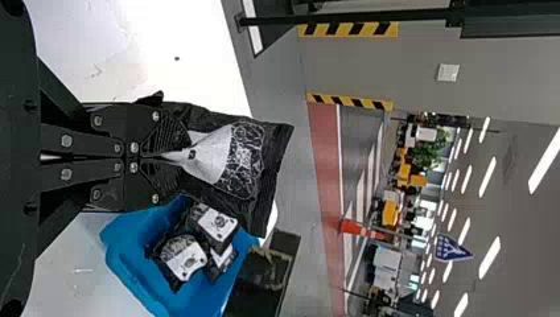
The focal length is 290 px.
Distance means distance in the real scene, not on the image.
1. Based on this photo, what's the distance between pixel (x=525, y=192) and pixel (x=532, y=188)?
In the real scene, pixel (x=525, y=192) and pixel (x=532, y=188) are separated by 0.41 m, point to point.
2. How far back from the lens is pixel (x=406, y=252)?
The estimated depth of pixel (x=406, y=252) from the camera is 8.26 m.
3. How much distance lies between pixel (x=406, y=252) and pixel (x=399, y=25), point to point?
The Euclidean distance from pixel (x=406, y=252) to pixel (x=399, y=25) measures 7.79 m.
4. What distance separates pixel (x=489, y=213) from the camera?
From the look of it, pixel (x=489, y=213) is 5.67 m from the camera.
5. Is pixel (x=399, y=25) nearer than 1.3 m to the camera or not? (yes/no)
No
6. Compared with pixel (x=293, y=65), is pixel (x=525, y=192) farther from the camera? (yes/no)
Yes
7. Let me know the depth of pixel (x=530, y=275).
Pixel (x=530, y=275) appears at a camera distance of 4.01 m.
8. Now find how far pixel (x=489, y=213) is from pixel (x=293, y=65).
Measured in 3D, the distance from pixel (x=293, y=65) to pixel (x=489, y=213) is 5.53 m.
